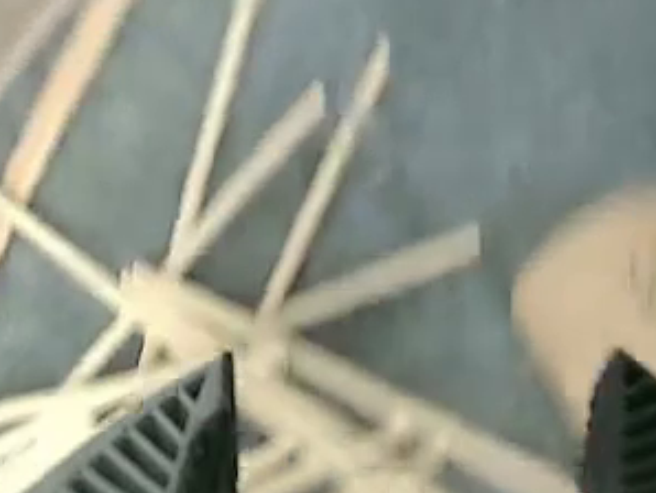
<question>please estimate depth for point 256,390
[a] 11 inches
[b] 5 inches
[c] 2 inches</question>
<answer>[a]</answer>
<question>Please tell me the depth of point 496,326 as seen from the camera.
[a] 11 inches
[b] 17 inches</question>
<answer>[a]</answer>
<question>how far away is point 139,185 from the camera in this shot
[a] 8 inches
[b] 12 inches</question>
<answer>[b]</answer>
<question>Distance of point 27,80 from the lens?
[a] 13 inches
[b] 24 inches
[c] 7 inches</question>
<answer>[a]</answer>
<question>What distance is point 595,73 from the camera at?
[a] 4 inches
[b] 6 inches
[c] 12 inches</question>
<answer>[c]</answer>
